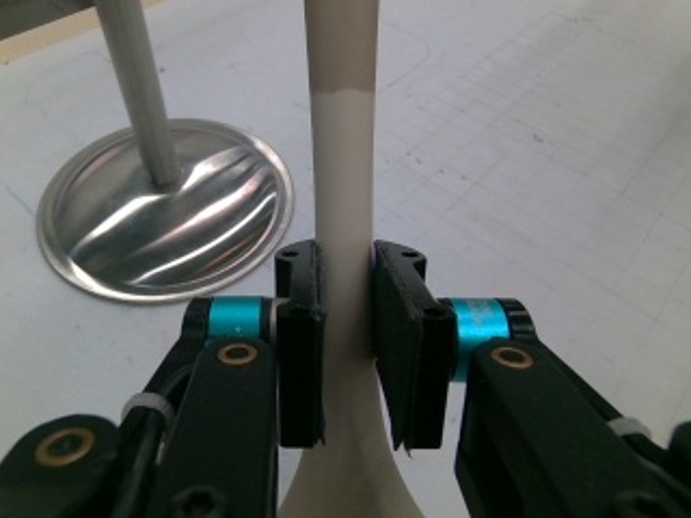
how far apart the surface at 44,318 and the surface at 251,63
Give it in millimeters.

249 millimeters

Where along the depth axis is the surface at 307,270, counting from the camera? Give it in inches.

3.5 inches

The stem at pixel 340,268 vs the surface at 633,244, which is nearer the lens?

the stem at pixel 340,268

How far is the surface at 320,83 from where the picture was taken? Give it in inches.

3.7 inches

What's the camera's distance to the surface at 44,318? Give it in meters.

0.218 meters

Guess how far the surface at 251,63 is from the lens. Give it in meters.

0.367 meters

